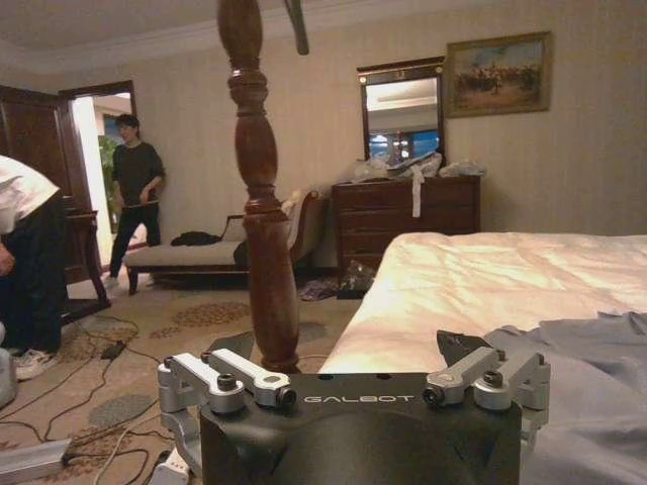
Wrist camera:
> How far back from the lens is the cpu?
No cpu visible.
> Give me the depth of the point at column 467, row 112.
Roughly 3.49 m.
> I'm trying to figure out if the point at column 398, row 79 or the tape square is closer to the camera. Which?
No tape square in this image.
> Find the turned brown wooden pole. Give the pixel, then the depth in metres.
column 257, row 201, 0.77 m
